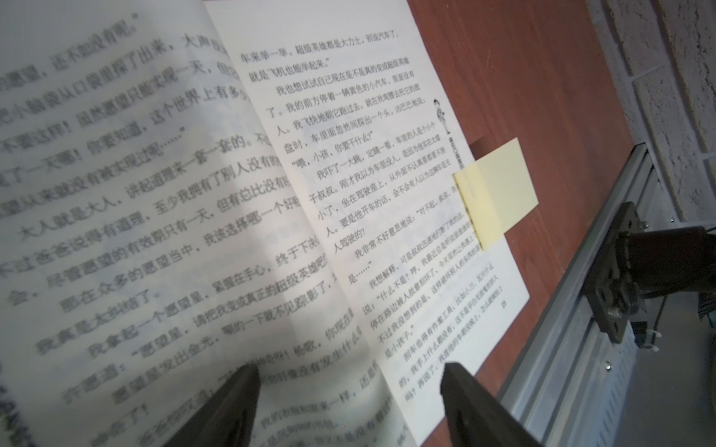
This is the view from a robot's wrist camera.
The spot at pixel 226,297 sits 3.6 inches from the camera.
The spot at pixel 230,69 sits 3.8 inches from the camera.
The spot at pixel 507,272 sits 7.7 inches from the camera.
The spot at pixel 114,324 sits 3.3 inches from the camera.
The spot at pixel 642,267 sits 10.4 inches from the camera.
